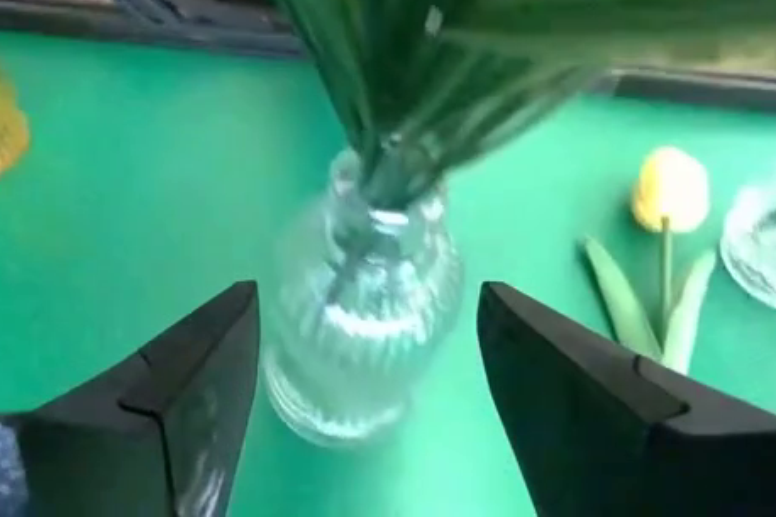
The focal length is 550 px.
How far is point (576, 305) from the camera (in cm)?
26.5
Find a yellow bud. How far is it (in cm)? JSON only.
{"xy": [673, 180], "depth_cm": 28.1}
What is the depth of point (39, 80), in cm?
33.6
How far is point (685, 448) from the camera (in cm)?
5.3
